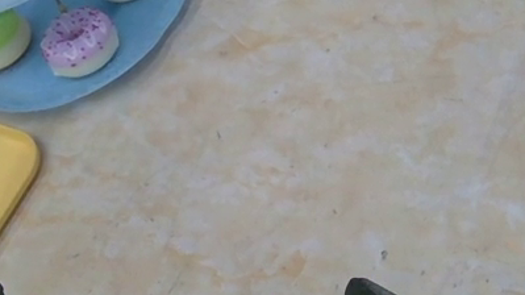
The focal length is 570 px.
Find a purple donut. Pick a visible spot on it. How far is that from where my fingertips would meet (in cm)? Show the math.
Where the fingertips would meet: pixel (174, 290), depth ~ 14.9 cm
Purple donut: pixel (83, 29), depth ~ 49.8 cm
Ahead = object depth - fingertip depth = 49.8 - 14.9 = 34.9 cm
Right of the fingertips ~ -8.9 cm
Down from the fingertips ~ -18.0 cm
Total distance = sqrt(ahead**2 + right**2 + down**2) = sqrt(34.9**2 + (-8.9)**2 + (-18.0)**2) = 40.3 cm
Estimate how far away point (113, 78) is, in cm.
47.9
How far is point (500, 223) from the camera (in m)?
0.35
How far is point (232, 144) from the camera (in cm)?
43.7
